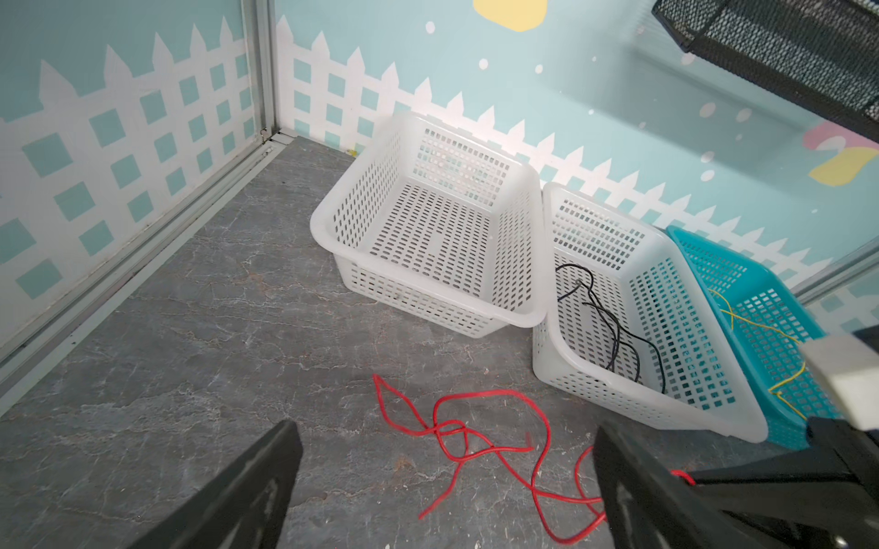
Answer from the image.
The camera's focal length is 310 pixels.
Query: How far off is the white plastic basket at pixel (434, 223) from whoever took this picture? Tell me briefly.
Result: Maybe 520 mm.
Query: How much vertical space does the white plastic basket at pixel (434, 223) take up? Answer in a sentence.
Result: It stands 108 mm high.
